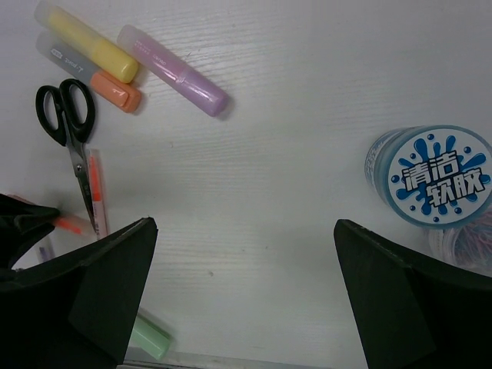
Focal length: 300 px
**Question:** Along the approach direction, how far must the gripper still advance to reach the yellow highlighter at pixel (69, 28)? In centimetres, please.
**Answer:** 20.8 cm.

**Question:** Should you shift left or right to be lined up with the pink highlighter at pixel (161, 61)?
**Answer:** Left, I think.

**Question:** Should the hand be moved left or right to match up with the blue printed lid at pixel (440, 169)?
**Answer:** My answer: right.

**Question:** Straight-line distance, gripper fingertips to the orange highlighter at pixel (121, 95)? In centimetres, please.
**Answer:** approx 19.5 cm

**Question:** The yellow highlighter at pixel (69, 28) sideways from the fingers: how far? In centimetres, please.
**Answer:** 16.3 cm left to line up with the yellow highlighter at pixel (69, 28).

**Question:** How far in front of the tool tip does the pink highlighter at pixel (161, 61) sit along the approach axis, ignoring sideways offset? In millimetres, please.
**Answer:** Around 170 mm to go.

